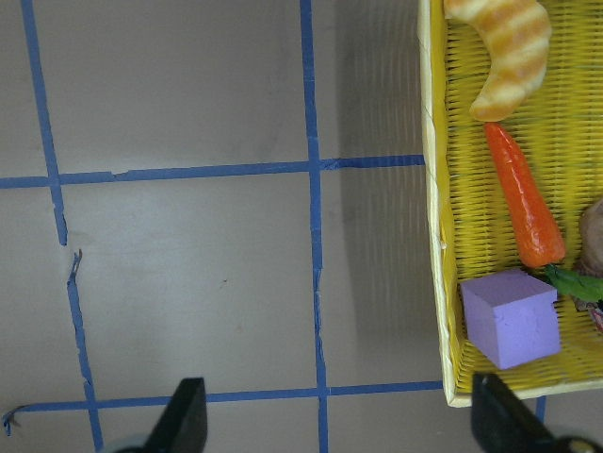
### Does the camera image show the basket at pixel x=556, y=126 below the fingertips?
No.

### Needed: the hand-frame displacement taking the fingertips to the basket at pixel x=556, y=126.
222 mm right, 128 mm up and 256 mm forward.

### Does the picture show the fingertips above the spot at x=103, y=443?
Yes.

